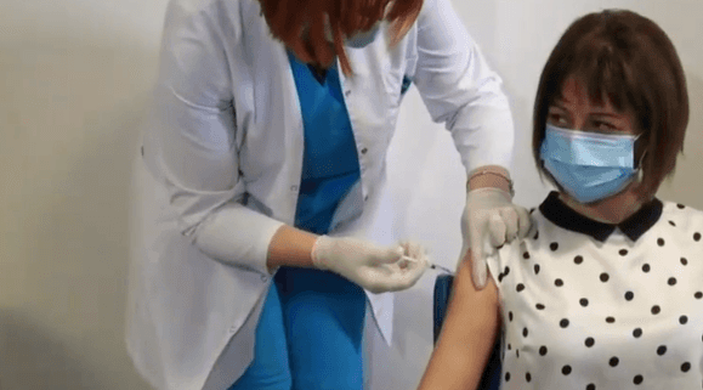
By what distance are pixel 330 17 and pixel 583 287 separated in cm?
50

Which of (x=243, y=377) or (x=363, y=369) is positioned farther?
(x=363, y=369)

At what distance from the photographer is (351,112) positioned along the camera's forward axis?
1525mm

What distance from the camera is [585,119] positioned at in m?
1.37

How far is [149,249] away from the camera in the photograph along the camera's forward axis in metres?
1.65

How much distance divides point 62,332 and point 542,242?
1.01m

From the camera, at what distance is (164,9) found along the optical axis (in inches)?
73.6

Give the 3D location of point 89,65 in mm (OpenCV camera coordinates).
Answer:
(-463, -230, 1882)

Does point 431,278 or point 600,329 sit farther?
point 431,278

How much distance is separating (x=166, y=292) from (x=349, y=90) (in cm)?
43

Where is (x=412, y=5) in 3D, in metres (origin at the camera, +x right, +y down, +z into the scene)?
(0.08, -0.25, 1.35)

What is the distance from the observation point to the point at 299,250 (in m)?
1.51

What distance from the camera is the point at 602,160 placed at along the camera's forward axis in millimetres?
1347

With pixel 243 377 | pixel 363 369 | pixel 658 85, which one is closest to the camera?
pixel 658 85

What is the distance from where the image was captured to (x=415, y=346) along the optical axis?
208 cm

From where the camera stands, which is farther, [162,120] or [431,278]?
[431,278]

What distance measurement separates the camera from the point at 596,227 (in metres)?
1.44

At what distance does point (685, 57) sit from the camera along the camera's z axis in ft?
6.45

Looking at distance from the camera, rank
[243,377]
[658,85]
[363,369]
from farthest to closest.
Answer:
[363,369], [243,377], [658,85]

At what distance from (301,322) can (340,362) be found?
9cm

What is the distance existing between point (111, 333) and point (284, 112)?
0.76 meters

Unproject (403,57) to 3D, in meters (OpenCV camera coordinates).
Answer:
(0.08, -0.21, 1.57)

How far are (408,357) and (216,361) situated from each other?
0.58m
